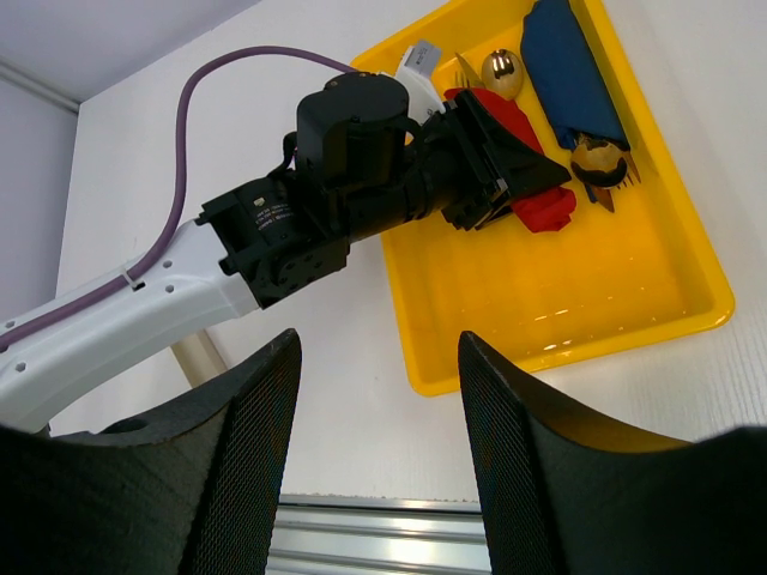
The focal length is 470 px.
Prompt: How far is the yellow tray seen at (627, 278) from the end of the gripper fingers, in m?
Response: Something like 0.323 m.

